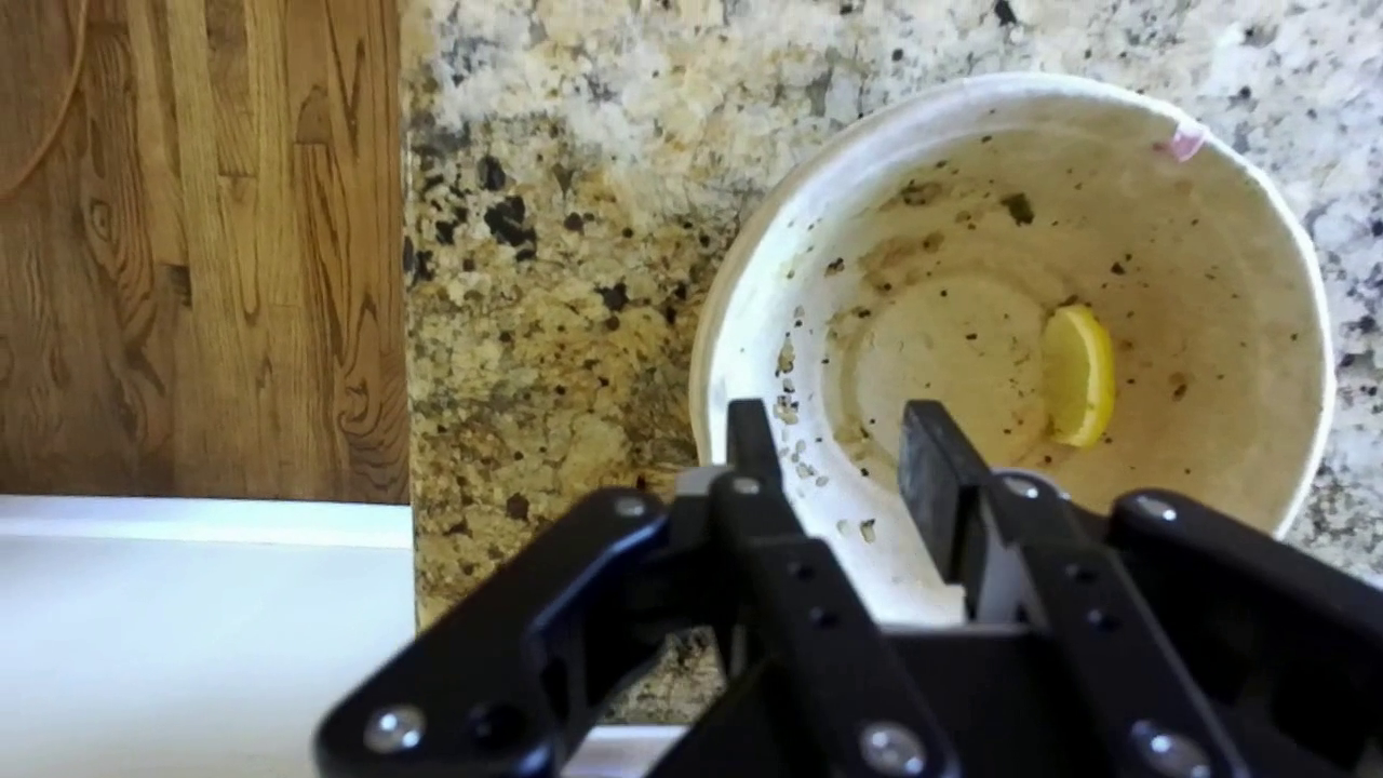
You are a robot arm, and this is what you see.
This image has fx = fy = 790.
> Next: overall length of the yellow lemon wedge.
Somewhere around 2.1 inches.
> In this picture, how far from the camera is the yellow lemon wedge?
About 11.7 inches from the camera.
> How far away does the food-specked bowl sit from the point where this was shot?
Its depth is about 11.3 inches.
